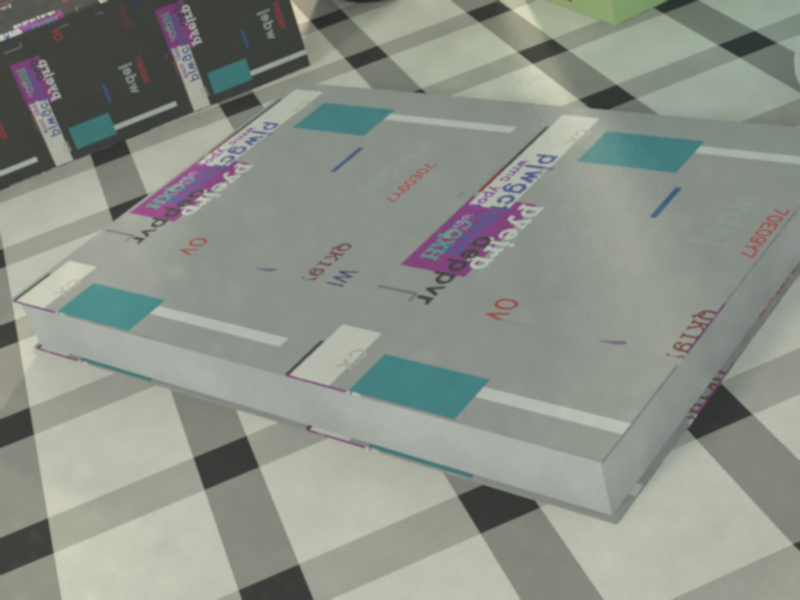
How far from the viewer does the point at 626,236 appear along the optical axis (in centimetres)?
37.7

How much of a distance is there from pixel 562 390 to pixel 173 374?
13.2cm

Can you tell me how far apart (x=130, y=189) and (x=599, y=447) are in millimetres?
283

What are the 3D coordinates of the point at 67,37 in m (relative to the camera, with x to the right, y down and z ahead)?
(-0.135, -0.106, 0.545)

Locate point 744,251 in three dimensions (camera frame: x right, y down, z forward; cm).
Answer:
(9.1, -1.3, 35.7)

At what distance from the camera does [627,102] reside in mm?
488

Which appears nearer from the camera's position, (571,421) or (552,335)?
(571,421)

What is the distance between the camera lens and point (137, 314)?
1.343 feet

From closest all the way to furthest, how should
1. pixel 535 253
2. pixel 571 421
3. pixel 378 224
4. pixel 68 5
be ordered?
pixel 571 421 < pixel 535 253 < pixel 378 224 < pixel 68 5

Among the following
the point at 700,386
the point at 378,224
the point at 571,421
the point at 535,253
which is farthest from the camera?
the point at 378,224

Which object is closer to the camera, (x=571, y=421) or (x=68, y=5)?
(x=571, y=421)

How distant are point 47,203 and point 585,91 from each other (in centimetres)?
21.8

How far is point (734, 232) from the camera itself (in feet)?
1.199

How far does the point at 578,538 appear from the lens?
12.37 inches

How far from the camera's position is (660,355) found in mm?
330

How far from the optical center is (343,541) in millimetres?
333

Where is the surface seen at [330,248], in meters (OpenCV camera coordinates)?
(-0.021, -0.016, 0.413)

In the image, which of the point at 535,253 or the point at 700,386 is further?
the point at 535,253

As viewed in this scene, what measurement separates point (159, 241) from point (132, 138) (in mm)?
143

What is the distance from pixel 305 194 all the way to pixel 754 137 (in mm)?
145

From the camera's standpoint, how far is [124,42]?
555 mm

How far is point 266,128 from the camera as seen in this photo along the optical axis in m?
0.498

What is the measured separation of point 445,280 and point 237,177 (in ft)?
0.389
